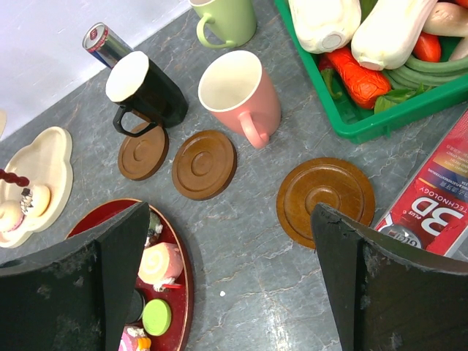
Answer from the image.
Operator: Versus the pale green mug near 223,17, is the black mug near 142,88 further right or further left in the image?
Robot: left
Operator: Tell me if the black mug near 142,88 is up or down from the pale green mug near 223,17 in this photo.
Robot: down
